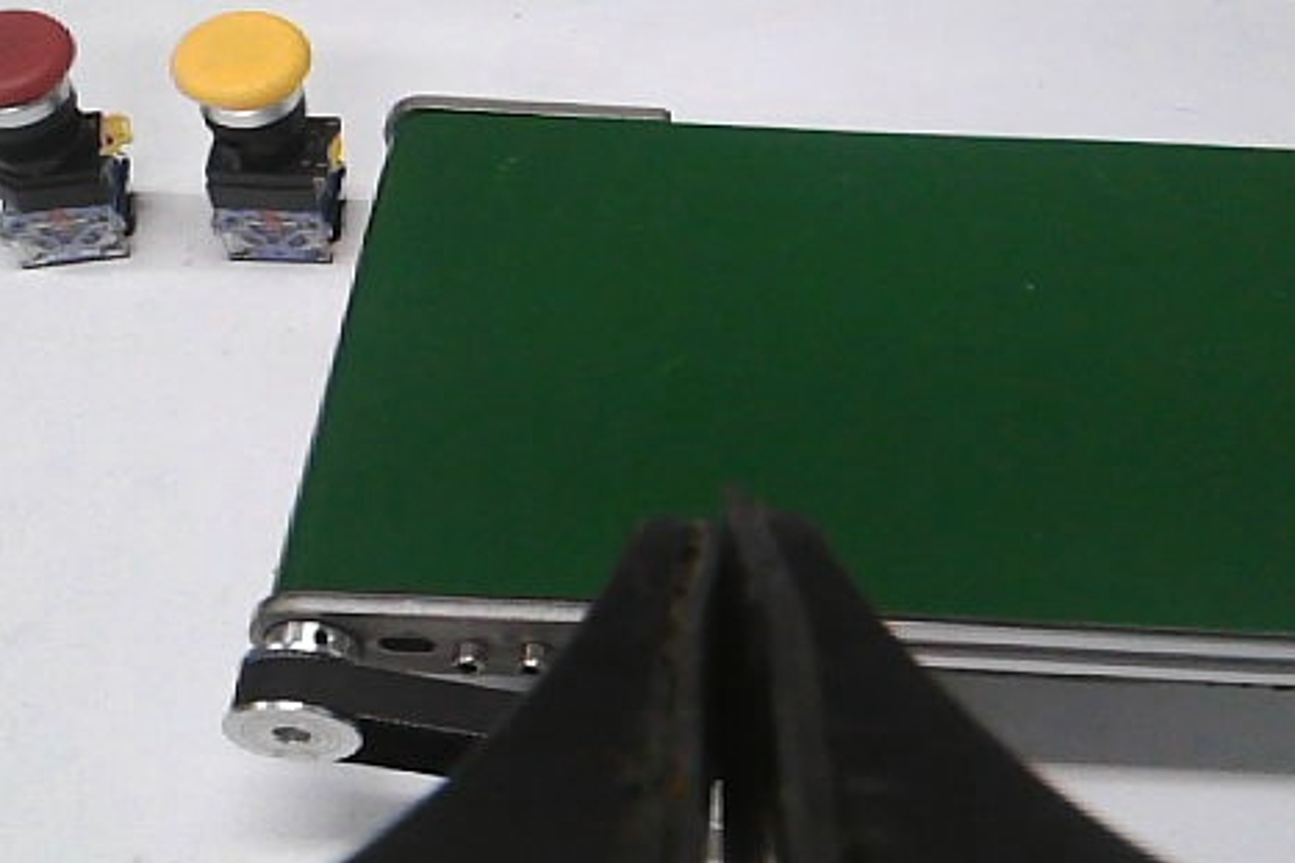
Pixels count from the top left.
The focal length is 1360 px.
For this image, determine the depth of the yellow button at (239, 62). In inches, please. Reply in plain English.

15.1 inches from the camera.

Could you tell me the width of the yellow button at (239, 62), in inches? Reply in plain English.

Probably around 1.5 inches.

